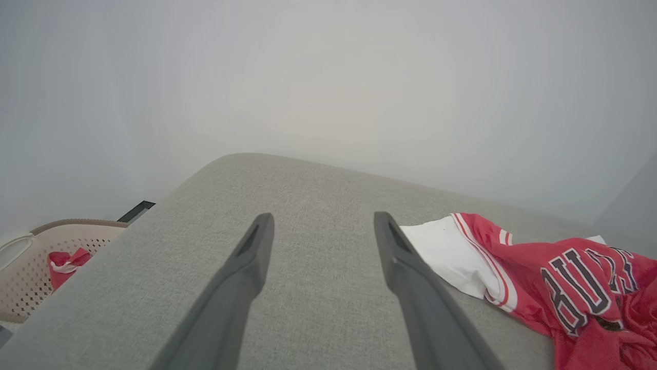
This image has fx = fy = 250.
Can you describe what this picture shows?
Two gripper fingers reach over a plain gray surface with a red and white jersey at the right and a light perforated basket holding some red and white fabric at the left.
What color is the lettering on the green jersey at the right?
The jersey is red, with white-outlined black lettering.
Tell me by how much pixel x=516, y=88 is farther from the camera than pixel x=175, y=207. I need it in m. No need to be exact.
0.17
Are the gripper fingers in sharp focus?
No, they look soft and blurry.
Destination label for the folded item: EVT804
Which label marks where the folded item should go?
EVT804
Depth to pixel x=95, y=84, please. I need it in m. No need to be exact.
0.58
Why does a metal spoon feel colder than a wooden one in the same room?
Metal conducts heat away from your hand faster than wood does.
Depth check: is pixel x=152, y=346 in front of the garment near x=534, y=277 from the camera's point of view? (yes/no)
Yes
